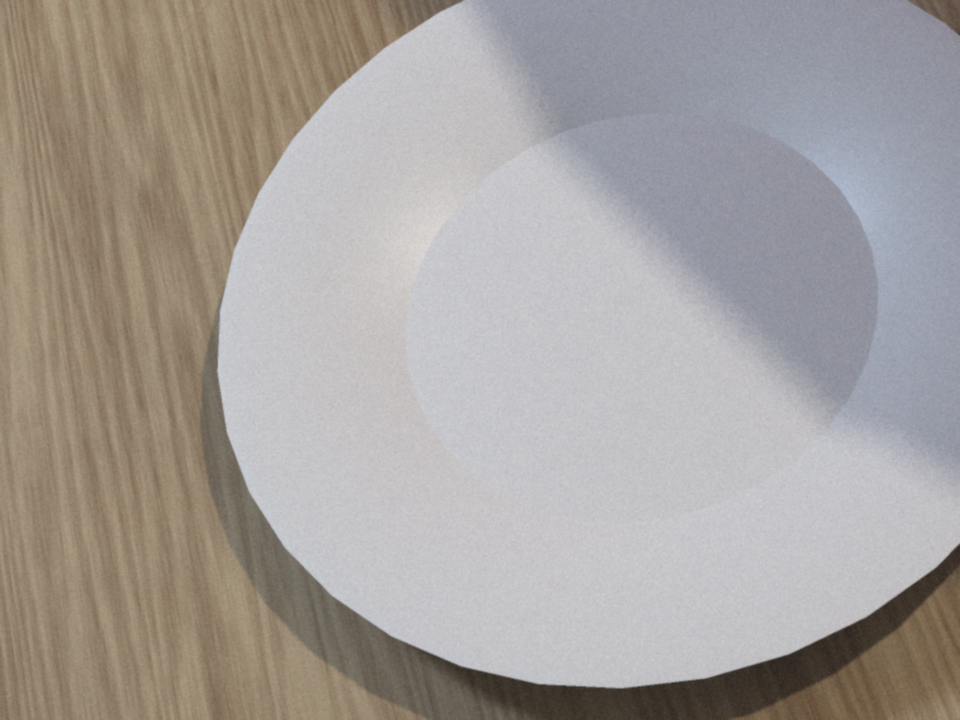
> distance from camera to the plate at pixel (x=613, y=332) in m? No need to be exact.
0.39
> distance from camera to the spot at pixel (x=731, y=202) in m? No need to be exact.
0.40
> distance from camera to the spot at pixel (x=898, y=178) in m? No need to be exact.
0.39
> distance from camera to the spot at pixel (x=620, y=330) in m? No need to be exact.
0.39
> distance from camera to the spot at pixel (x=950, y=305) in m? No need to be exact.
0.37
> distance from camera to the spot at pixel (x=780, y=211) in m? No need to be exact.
0.39
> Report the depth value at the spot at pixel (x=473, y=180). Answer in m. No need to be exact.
0.42
